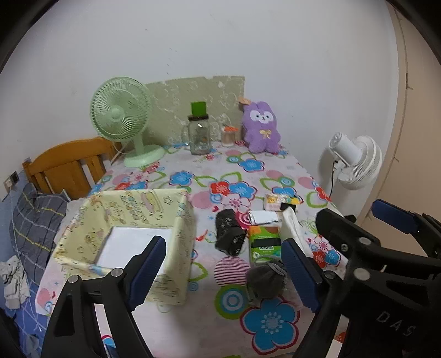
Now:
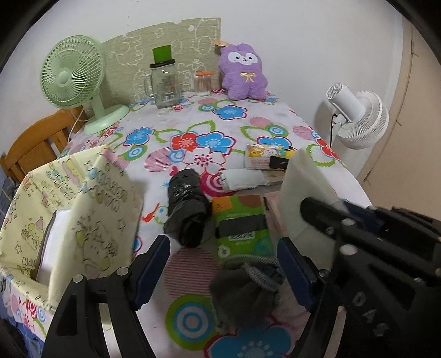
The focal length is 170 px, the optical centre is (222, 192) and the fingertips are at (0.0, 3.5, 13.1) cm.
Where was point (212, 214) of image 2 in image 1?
[250, 235]
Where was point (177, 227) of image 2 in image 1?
[228, 241]
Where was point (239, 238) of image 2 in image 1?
[265, 248]
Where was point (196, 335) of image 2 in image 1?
[235, 308]
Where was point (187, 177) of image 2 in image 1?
[229, 214]
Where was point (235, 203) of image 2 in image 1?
[263, 230]
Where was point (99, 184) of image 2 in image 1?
[185, 213]
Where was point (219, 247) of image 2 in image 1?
[253, 252]
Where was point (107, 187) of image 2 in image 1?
[187, 215]
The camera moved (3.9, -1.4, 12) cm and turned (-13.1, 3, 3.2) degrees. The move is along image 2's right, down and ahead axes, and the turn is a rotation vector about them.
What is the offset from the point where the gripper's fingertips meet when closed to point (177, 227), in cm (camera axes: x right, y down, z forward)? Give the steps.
Match in image 1: (228, 241)
Lens distortion: small
With the camera's turn undone = (228, 241) rotated by (13.1, -3, -3.2) degrees = (221, 201)
Disparity in x = 221 − 177 = 44 px
Pixels from centre = 221 − 222 = -1 px
Depth = (focal length × move right − pixels from centre × move ahead) / disparity = (170 × 3.9 − (-1) × 12) / 44 = (663 − (-12)) / 44 = 675 / 44 = 15.3 cm
Right of the camera ≈ -4.2 cm
Down from the camera ≈ 3.2 cm
Offset = (right, down, depth) − fingertips = (-4.2, 3.2, 15.3) − (0.0, 3.5, 13.1) = (-4.2, -0.3, 2.2) cm
Between the fingers? no
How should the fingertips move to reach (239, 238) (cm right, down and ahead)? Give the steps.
Match in image 1: (265, 248)
Lens distortion: too large to triangulate
Depth by eye ≈ 14.7 cm
Right of the camera = (x − centre x) × depth / focal length = (239 − 222) × 14.7 / 170 = 1.5 cm
Down from the camera = (y − centre y) × depth / focal length = (238 − 192) × 14.7 / 170 = 4.0 cm
Offset = (right, down, depth) − fingertips = (1.5, 4.0, 14.7) − (0.0, 3.5, 13.1) = (1.5, 0.5, 1.6) cm
Between the fingers? maybe
